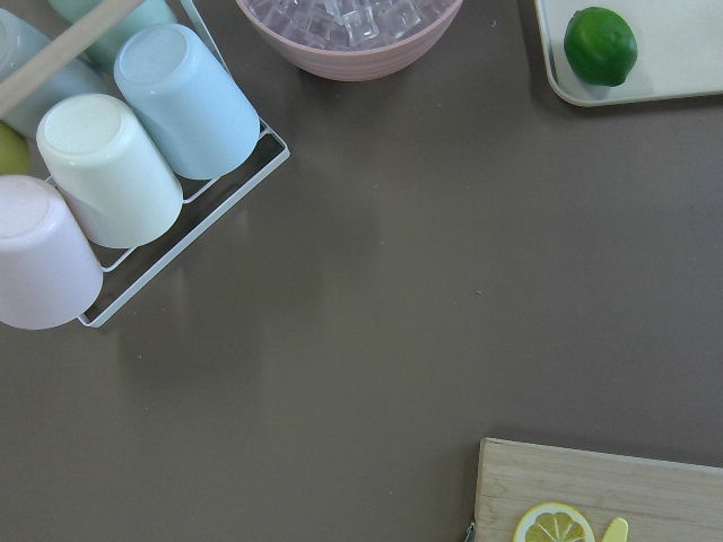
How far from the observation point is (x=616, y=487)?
0.383 meters

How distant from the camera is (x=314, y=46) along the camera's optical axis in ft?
1.345

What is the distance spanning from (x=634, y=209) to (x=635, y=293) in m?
0.072

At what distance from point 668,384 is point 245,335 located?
34.1cm

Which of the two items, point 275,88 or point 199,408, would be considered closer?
point 199,408

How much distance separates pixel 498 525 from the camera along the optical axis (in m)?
0.383

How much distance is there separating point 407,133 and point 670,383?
0.298 m

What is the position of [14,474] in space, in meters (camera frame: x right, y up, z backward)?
(-0.280, -0.162, -0.420)

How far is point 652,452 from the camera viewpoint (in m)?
0.404

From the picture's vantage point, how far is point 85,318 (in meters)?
0.440

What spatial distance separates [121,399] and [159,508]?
0.092 m

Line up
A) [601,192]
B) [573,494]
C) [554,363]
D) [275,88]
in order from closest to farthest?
[573,494], [554,363], [601,192], [275,88]

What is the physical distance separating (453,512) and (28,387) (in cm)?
35.9

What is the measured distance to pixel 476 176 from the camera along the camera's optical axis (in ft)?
1.497

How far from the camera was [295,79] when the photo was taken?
48.2cm

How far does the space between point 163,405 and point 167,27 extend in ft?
0.927

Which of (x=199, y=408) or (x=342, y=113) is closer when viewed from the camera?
(x=199, y=408)

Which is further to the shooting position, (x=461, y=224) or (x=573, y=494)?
(x=461, y=224)

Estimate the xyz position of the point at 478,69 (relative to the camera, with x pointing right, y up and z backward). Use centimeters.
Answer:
(10.6, 18.6, -47.7)

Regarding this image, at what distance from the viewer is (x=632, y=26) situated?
47.7cm

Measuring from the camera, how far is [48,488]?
1.369 feet

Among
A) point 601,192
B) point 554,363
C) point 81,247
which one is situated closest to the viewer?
point 81,247

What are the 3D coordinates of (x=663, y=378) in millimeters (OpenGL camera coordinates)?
(239, -83, -416)
